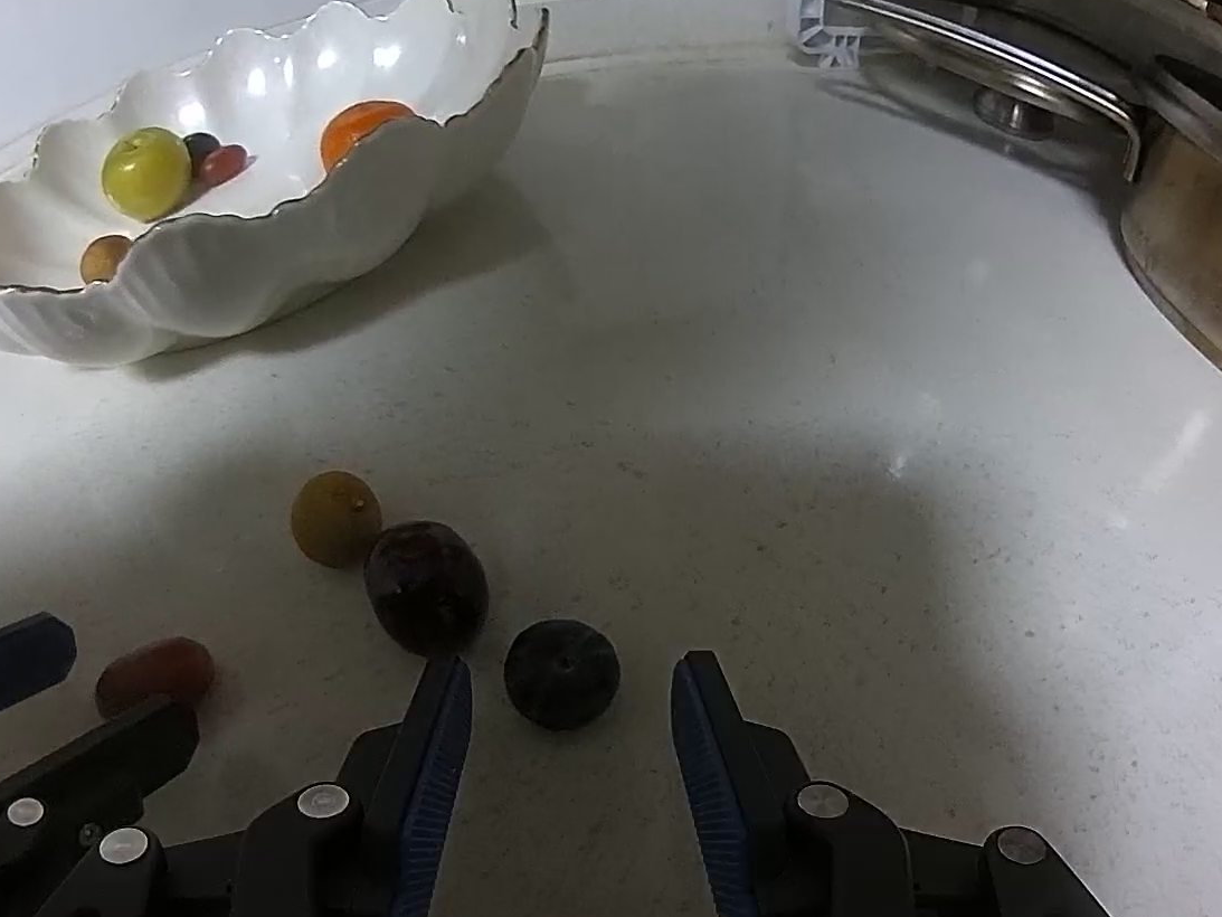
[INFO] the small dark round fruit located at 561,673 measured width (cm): 2
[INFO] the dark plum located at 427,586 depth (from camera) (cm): 13
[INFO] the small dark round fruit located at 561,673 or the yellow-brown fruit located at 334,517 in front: small dark round fruit
